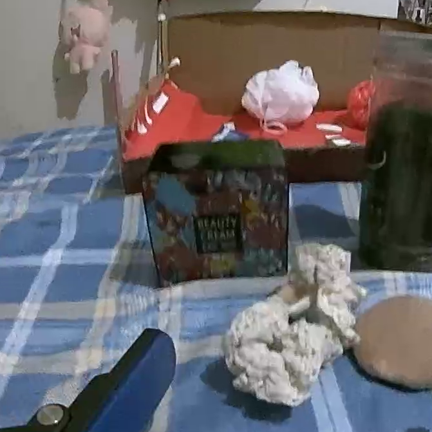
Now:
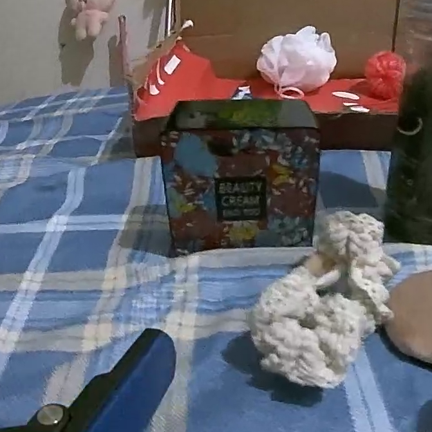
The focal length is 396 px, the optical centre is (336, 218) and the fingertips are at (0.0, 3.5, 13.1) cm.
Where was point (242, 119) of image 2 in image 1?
[216, 160]
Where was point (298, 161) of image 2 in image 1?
[268, 198]
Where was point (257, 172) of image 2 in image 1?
[231, 209]
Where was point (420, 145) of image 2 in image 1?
[387, 177]
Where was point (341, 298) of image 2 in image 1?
[305, 323]
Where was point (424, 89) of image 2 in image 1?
[388, 124]
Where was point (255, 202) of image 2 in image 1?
[231, 236]
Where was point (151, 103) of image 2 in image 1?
[138, 143]
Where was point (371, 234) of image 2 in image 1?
[338, 263]
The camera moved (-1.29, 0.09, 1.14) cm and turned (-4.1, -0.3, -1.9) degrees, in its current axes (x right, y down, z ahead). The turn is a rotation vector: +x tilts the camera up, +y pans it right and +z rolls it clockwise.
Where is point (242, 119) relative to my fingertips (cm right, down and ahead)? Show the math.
Same point in image 1: (216, 160)
Lens distortion: small
With the camera's turn undone = (216, 160) rotated by (4.1, 0.3, 1.9) degrees = (219, 127)
Disparity in x = 219 − 242 = -23 px
Pixels from centre = 219 − 336 = -117 px
Depth = (focal length × move right − pixels from centre × move ahead) ÷ disparity = (396 × (-1.29) − (-117) × 1.14) ÷ (-23) = (-510.84 − (-133.38)) ÷ (-23) = -377.46 ÷ (-23) = 16.4 cm
Right of the camera ≈ -4.1 cm
Down from the camera ≈ -4.3 cm
From the fingertips = (right, down, depth) − fingertips = (-4.1, -4.3, 16.4) − (0.0, 3.5, 13.1) = (-4.1, -7.8, 3.3) cm
Between the fingers? no
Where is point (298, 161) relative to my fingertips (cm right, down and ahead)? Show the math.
Same point in image 1: (268, 198)
Lens distortion: small
With the camera's turn undone = (268, 198) rotated by (4.1, 0.3, 1.9) degrees = (271, 167)
Disparity in x = 271 − 298 = -27 px
Pixels from centre = 271 − 336 = -65 px
Depth = (focal length × move right − pixels from centre × move ahead) ÷ disparity = (396 × (-1.29) − (-65) × 1.14) ÷ (-27) = (-510.84 − (-74.1)) ÷ (-27) = -436.74 ÷ (-27) = 16.2 cm
Right of the camera = (x − centre x) × depth ÷ focal length = (298 − 336) × 16.2 ÷ 396 = -1.6 cm
Down from the camera = (y − centre y) × depth ÷ focal length = (161 − 218) × 16.2 ÷ 396 = -2.3 cm
From the fingertips = (right, down, depth) − fingertips = (-1.6, -2.3, 16.2) − (0.0, 3.5, 13.1) = (-1.6, -5.8, 3.1) cm
Between the fingers? no
